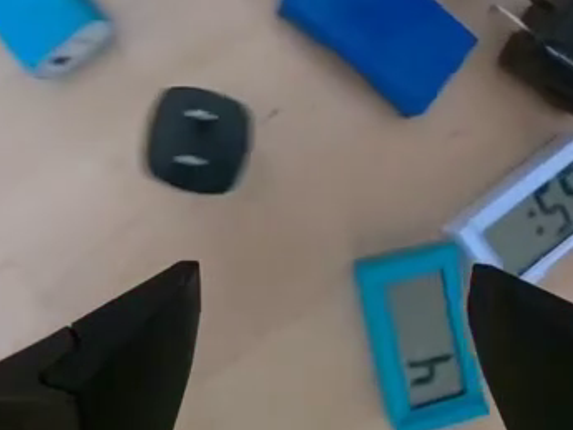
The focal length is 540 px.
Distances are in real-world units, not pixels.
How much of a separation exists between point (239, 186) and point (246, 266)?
1.14 inches

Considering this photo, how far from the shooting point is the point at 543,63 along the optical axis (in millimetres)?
186

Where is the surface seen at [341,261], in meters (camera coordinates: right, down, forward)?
(0.020, 0.017, 0.201)

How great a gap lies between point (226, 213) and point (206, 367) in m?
0.06

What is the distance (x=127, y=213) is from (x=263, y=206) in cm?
4.8

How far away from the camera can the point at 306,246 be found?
19.8cm

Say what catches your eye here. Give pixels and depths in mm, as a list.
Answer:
- teal-framed little display [419,339]: 196 mm
- white-framed display [543,208]: 199 mm
- black round adapter [195,141]: 145 mm

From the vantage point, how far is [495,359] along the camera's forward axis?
0.10 meters

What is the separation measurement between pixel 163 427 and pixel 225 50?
0.14 metres

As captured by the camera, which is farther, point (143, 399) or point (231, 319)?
point (231, 319)

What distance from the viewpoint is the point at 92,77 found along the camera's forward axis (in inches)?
7.15

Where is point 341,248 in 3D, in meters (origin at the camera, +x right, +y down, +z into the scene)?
(0.020, 0.012, 0.201)

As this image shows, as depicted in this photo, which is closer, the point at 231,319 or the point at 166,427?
the point at 166,427

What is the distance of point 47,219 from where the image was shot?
0.600ft

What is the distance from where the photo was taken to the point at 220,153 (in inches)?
5.88

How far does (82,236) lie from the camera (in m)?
0.18

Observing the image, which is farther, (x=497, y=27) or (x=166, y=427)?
(x=497, y=27)

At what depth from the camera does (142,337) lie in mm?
75
